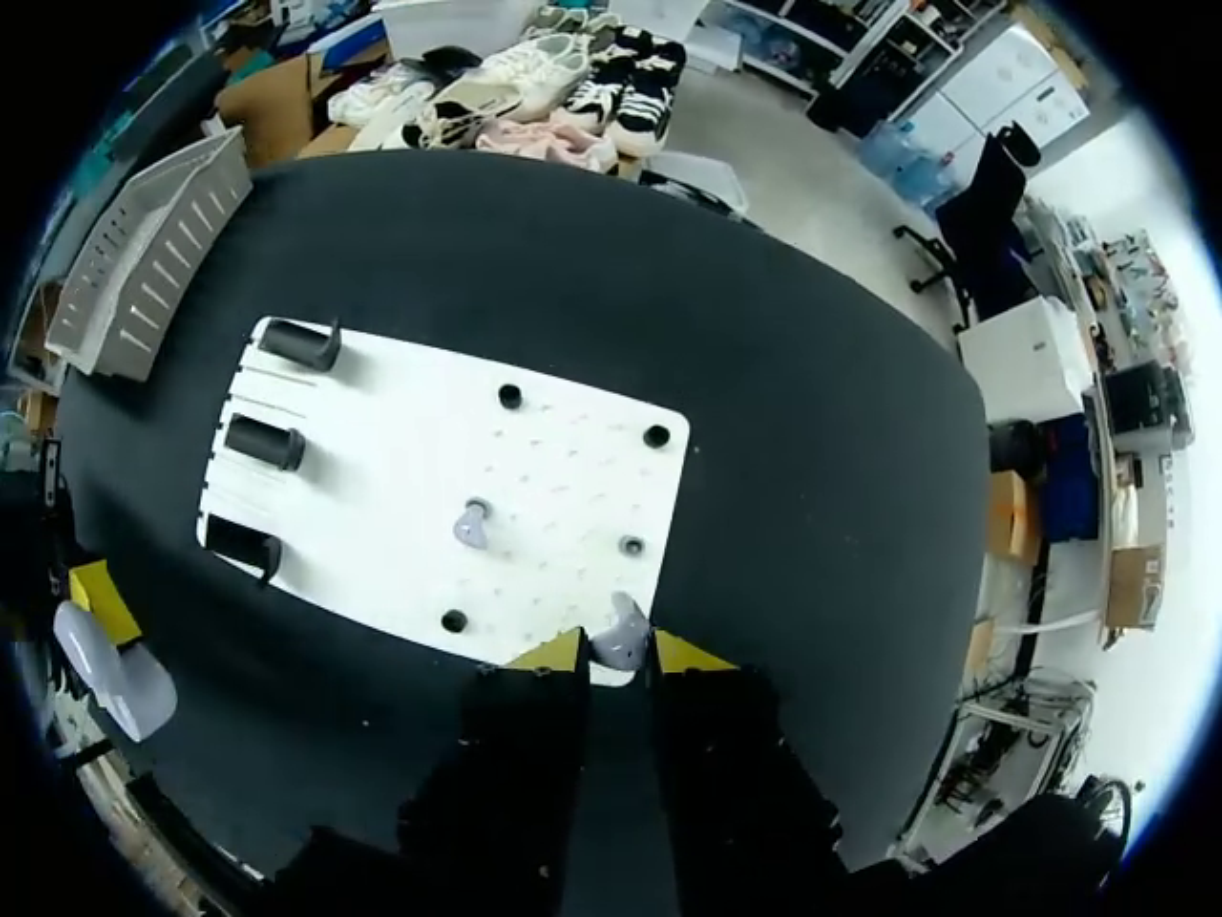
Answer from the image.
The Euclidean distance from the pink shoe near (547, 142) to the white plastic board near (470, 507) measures 55cm.
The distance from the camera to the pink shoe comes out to 41cm.
